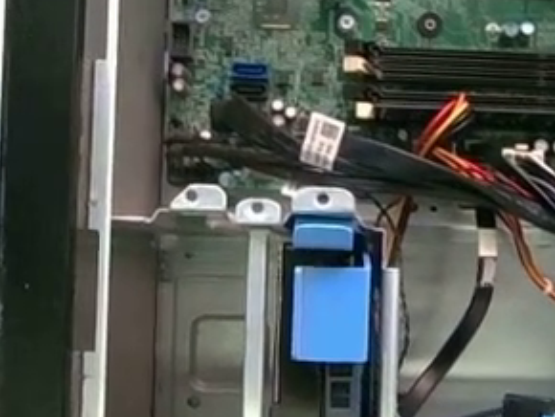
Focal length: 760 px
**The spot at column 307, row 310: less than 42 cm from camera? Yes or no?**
Yes

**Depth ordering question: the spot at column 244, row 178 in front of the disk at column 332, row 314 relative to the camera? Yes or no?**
No

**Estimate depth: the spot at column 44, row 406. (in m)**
0.196 m

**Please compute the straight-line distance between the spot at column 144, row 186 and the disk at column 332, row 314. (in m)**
0.146 m

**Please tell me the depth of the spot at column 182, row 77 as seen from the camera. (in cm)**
34.9 cm

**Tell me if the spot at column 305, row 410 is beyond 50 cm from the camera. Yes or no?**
No

